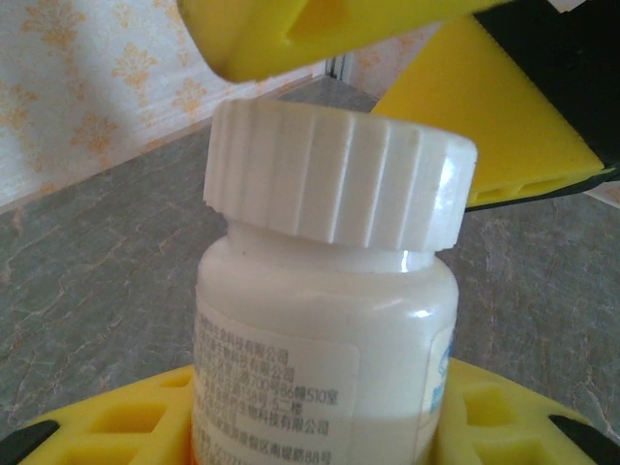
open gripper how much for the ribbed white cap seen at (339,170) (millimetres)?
18 millimetres
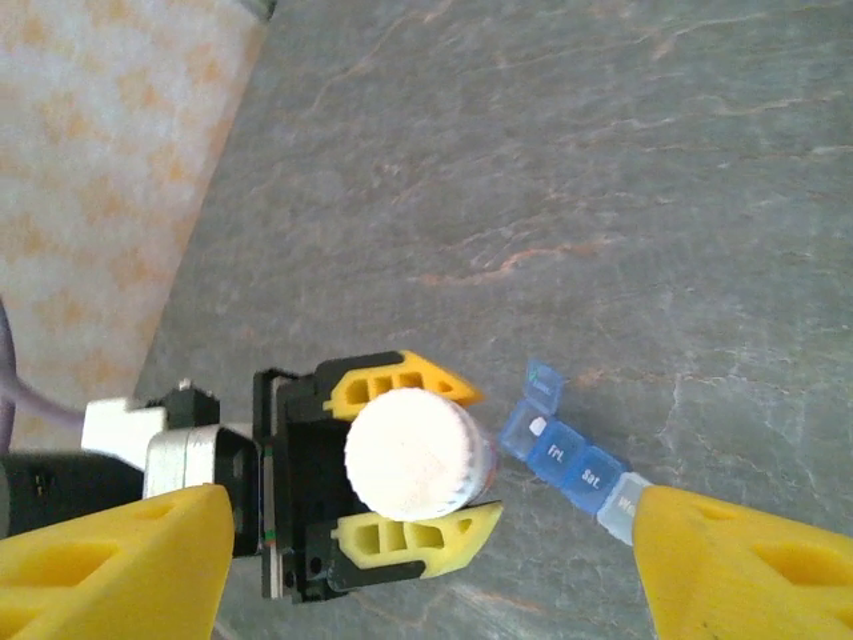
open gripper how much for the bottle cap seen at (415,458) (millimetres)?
45 millimetres
